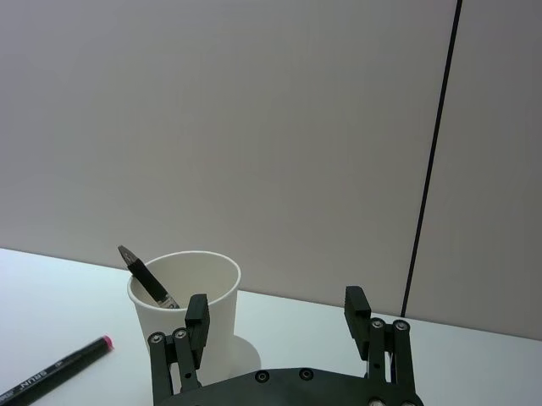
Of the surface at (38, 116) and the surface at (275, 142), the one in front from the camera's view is the surface at (275, 142).
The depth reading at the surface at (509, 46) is 11.0 inches.
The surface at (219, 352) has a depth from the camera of 9.9 inches.
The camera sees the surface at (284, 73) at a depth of 13.1 inches.
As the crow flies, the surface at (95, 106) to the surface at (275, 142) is 8.9 inches.
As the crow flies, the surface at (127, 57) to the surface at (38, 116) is 6.2 inches.
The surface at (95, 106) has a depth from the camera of 15.8 inches.
